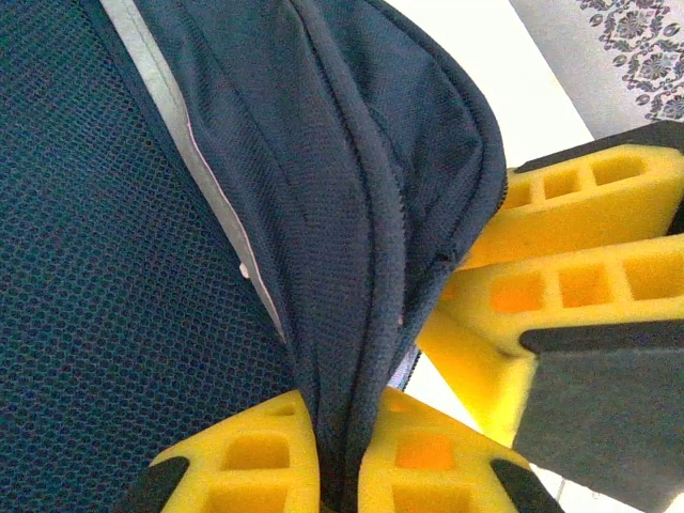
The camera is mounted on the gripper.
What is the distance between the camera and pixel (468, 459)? 65 mm
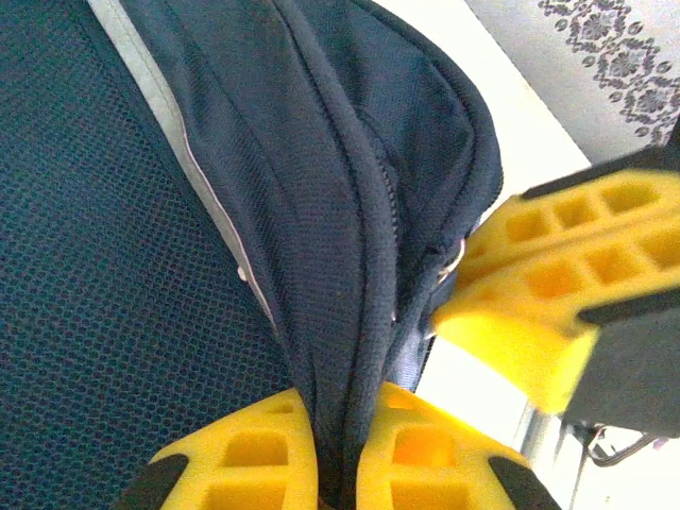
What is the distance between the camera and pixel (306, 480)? 61 mm
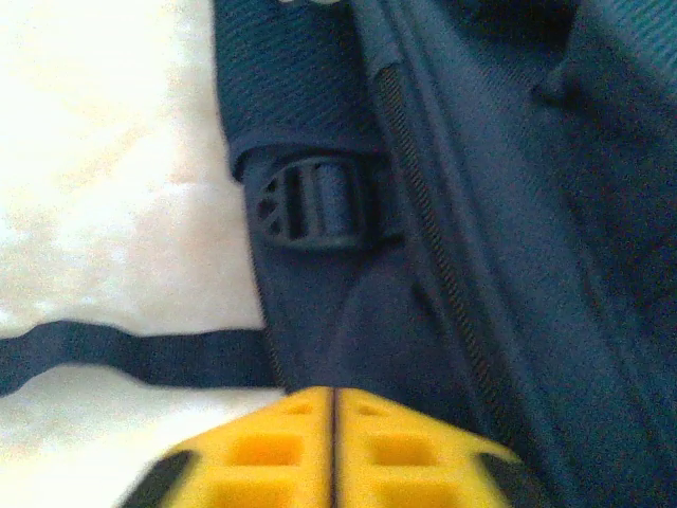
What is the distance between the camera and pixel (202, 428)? 161 mm
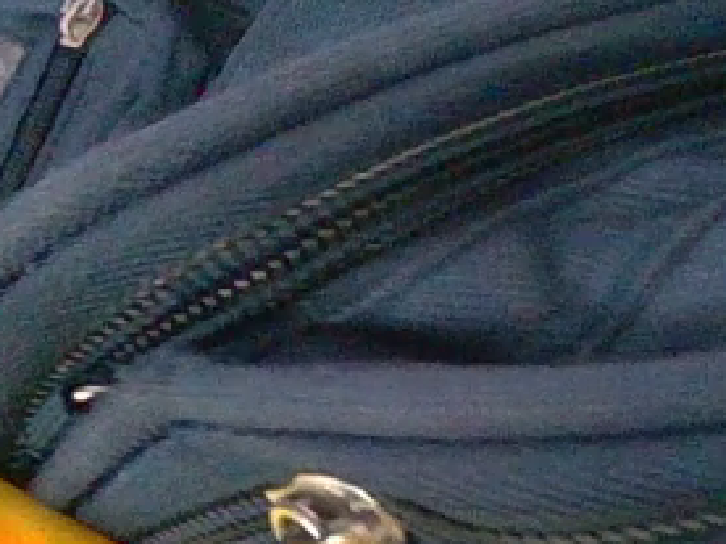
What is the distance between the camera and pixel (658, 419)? 77 mm
